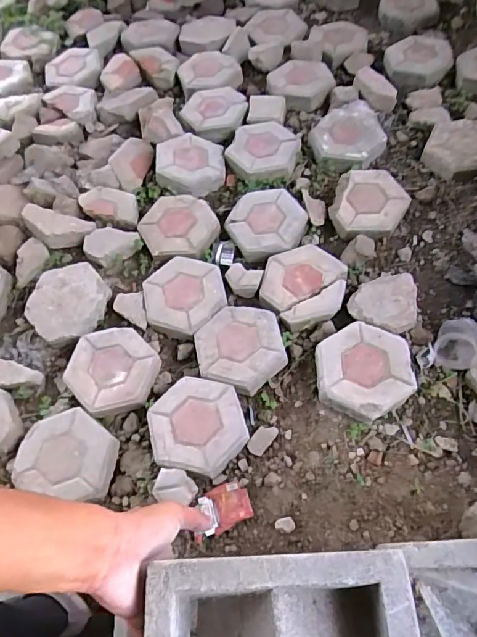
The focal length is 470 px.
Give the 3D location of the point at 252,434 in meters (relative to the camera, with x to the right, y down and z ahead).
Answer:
(0.032, 0.253, 1.033)

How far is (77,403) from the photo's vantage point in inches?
42.87

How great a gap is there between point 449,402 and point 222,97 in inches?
45.15

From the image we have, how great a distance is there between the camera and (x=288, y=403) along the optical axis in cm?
106.7

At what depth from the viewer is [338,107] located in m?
1.491

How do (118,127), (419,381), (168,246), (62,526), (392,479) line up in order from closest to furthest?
(62,526) < (392,479) < (419,381) < (168,246) < (118,127)

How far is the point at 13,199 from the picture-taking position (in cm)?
135.0

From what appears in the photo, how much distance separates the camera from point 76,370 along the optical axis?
1.088 meters

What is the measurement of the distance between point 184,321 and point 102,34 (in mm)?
1345

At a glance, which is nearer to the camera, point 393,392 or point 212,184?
point 393,392

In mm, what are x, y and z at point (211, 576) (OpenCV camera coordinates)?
(-21, 200, 368)

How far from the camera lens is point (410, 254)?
1222mm

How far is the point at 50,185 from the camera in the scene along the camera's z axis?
1.365 meters

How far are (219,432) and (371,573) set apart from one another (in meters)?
0.649

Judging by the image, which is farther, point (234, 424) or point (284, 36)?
point (284, 36)

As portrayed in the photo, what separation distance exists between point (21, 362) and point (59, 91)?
3.251 feet

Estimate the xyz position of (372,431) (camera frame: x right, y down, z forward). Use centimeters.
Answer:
(28.4, 24.0, 100.4)

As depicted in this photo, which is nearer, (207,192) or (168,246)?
(168,246)

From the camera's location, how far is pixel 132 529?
0.380 meters

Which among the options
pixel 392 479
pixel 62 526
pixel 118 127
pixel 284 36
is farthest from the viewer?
pixel 284 36

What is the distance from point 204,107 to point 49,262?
71.5 cm

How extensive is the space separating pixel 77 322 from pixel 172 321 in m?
0.242

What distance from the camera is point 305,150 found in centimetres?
143.3
